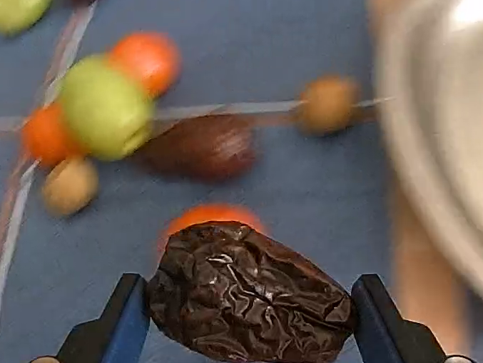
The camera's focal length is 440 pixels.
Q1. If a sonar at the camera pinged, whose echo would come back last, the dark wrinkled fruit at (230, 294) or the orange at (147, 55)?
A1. the orange

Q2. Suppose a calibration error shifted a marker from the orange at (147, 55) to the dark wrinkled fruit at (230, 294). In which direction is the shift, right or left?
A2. right

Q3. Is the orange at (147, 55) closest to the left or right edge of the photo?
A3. left

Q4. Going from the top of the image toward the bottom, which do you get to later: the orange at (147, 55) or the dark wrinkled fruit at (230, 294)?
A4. the dark wrinkled fruit

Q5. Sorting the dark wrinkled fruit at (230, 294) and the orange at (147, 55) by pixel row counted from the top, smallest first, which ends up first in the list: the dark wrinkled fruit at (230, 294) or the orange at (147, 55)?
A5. the orange

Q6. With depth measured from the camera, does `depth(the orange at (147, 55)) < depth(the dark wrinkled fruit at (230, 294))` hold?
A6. no

